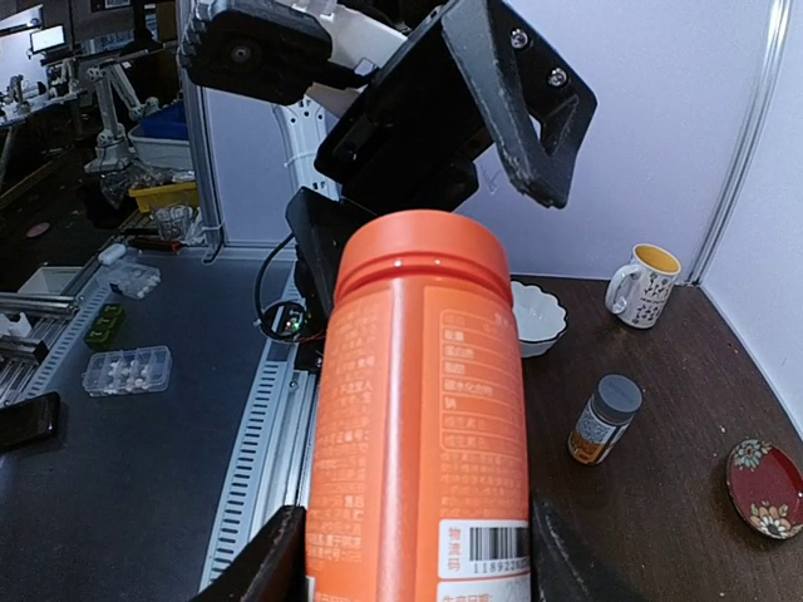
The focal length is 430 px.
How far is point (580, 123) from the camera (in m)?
0.135
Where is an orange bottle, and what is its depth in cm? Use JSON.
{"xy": [419, 514], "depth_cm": 6.8}
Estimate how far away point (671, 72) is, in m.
0.568
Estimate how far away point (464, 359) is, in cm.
8.5
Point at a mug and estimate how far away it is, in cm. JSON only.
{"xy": [640, 287], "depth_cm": 60.3}
